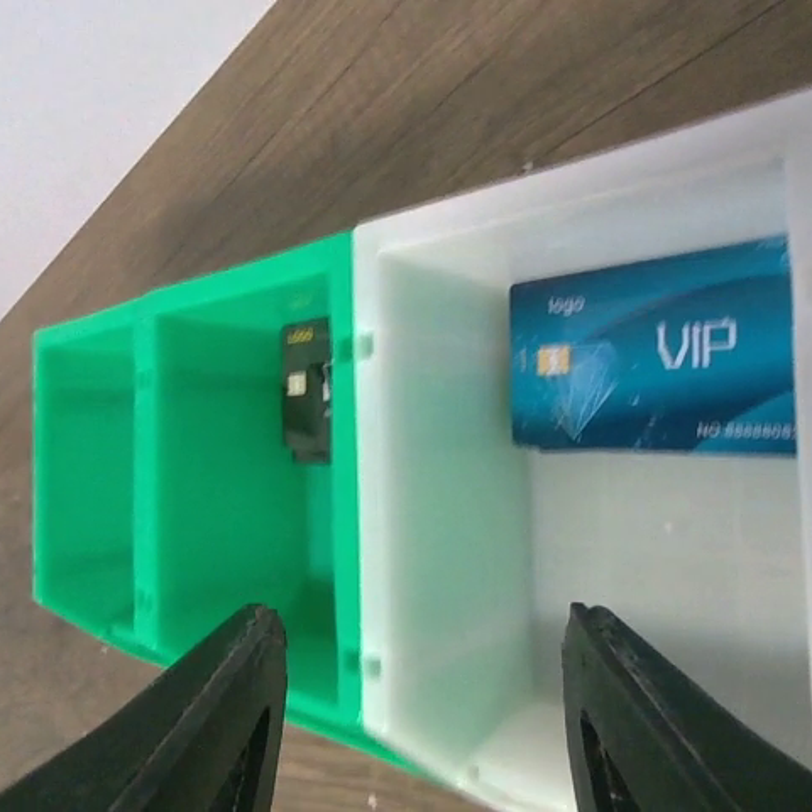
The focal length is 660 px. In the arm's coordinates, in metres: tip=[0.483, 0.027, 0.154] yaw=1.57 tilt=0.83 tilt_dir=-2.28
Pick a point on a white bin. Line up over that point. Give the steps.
White bin: pixel (735, 559)
Going straight down, the gripper lands at: (711, 542)
Offset right in the picture ≈ 0.007 m
Offset up in the picture ≈ -0.004 m
Picture right, in the arm's axes = (cos(yaw), sin(yaw)) = (cos(1.57), sin(1.57)) = (0.001, 1.000)
Picture up, in the arm's axes = (-sin(yaw), cos(yaw)) = (-1.000, 0.001)
Move = offset right * picture right + offset up * picture up = 0.007 * (0.001, 1.000) + (-0.004) * (-1.000, 0.001) = (0.004, 0.007) m
New position = tip + move = (0.483, 0.027) + (0.004, 0.007) = (0.487, 0.034) m
Length of the move = sqrt(0.004^2 + 0.007^2) = 0.008 m
Already lined up (within 0.02 m)? 0.008 < 0.02, so yes
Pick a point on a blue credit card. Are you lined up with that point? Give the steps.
Blue credit card: pixel (663, 354)
Going straight down, the gripper lands at: (711, 542)
Offset right in the picture ≈ -0.004 m
Offset up in the picture ≈ 0.055 m
Picture right, in the arm's axes = (cos(yaw), sin(yaw)) = (cos(1.57), sin(1.57)) = (0.001, 1.000)
Picture up, in the arm's axes = (-sin(yaw), cos(yaw)) = (-1.000, 0.001)
Move = offset right * picture right + offset up * picture up = -0.004 * (0.001, 1.000) + 0.055 * (-1.000, 0.001) = (-0.055, -0.004) m
New position = tip + move = (0.483, 0.027) + (-0.055, -0.004) = (0.428, 0.023) m
Length of the move = sqrt((-0.055)^2 + (-0.004)^2) = 0.055 m
Lined up (within 0.02 m)? 0.055 >= 0.02, so no
